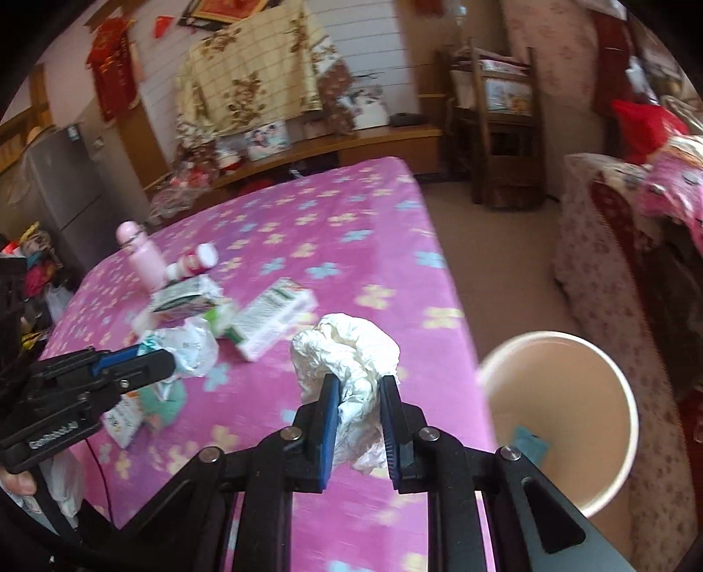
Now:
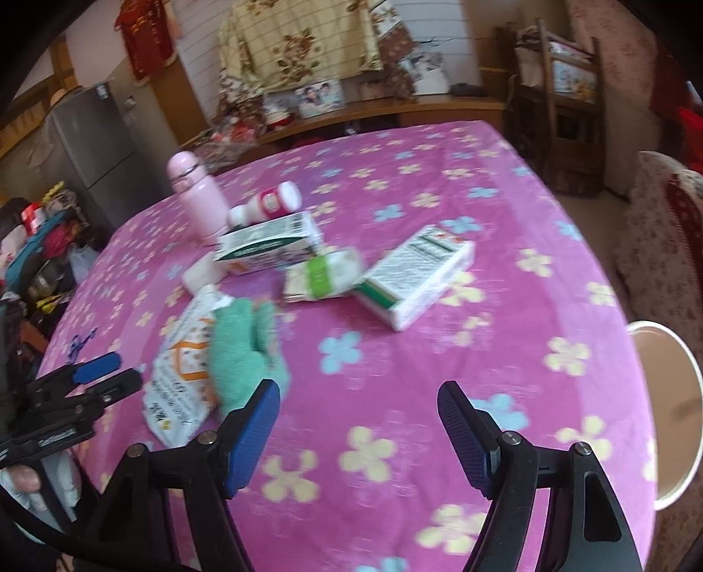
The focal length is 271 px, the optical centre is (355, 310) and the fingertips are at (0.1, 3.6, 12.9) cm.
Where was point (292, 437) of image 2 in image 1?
[184, 433]
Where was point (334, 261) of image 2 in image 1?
[221, 311]
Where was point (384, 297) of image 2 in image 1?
[237, 338]
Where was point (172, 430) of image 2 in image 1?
[121, 432]
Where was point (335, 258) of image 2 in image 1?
[223, 308]
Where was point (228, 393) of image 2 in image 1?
[153, 406]
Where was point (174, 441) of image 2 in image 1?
[122, 439]
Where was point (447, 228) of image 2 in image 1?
[307, 276]
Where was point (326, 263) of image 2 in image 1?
[216, 313]
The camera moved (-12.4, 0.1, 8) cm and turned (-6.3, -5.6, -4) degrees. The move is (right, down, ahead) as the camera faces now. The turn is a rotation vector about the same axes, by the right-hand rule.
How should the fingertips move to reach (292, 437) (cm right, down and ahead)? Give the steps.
Match in image 1: (184, 433)
Lens distortion: too large to triangulate
Depth ~ 18.1 cm
Right of the camera ~ -4.7 cm
Down from the camera ~ 9.4 cm
From the fingertips = (right, down, depth) - fingertips = (-4.7, 9.4, 18.1) - (0.1, 3.6, 12.9) = (-4.8, 5.8, 5.2) cm
If I closed now, would that point be between the fingertips? no
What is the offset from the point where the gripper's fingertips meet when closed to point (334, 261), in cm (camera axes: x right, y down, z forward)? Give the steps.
Match in image 1: (221, 311)
Lens distortion: too large to triangulate
Depth ~ 26.4 cm
Right of the camera ~ -2.2 cm
Down from the camera ~ -4.9 cm
From the fingertips = (right, down, depth) - fingertips = (-2.2, -4.9, 26.4) - (0.1, 3.6, 12.9) = (-2.3, -8.5, 13.5) cm
If I closed now, would that point be between the fingertips? no
